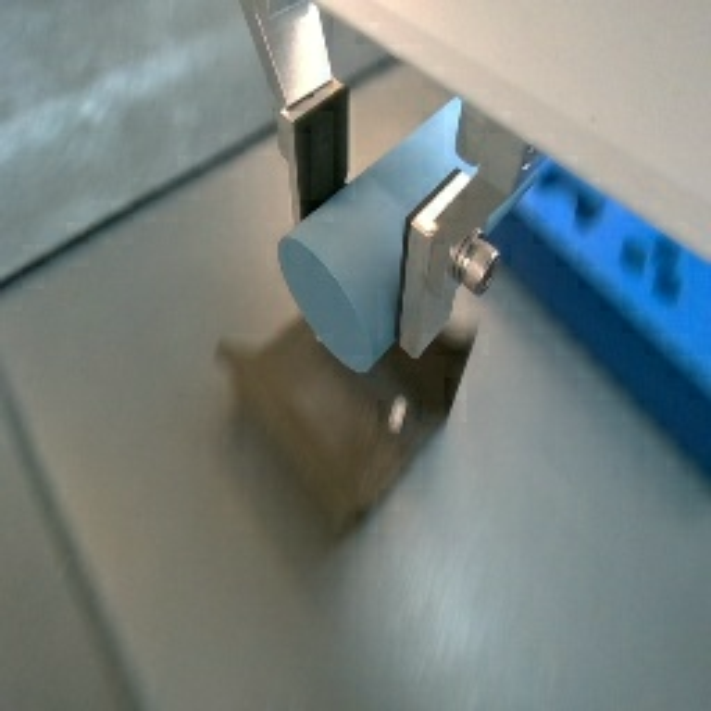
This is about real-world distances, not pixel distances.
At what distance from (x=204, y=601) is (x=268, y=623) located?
0.038 metres

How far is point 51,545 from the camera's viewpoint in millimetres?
245

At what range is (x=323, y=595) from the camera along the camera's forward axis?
25.0cm

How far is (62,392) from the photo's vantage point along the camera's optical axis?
0.986ft

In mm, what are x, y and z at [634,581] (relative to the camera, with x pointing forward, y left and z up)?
(261, -175, -103)

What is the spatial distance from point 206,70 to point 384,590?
1.229ft

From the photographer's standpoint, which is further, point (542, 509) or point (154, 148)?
point (154, 148)

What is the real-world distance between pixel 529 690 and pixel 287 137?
0.242 meters

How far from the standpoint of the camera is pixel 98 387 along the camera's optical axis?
0.997 feet

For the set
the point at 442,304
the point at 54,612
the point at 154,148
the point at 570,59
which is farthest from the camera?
the point at 154,148

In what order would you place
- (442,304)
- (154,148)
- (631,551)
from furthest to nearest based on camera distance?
(154,148) → (631,551) → (442,304)

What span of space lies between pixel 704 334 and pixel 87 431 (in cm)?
41.3

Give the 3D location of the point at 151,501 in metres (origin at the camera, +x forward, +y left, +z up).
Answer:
(0.270, 0.123, -0.069)

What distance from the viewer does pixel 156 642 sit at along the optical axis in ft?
0.772

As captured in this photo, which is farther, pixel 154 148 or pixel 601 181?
pixel 154 148

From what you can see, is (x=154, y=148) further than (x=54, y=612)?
Yes

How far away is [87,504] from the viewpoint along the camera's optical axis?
0.267 m

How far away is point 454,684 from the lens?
23.3cm

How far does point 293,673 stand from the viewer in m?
0.232

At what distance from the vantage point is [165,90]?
0.389 meters

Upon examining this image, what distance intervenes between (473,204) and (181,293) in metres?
0.287

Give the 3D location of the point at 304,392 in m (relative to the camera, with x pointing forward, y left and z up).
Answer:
(0.301, 0.030, -0.020)

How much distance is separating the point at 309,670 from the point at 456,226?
0.202m
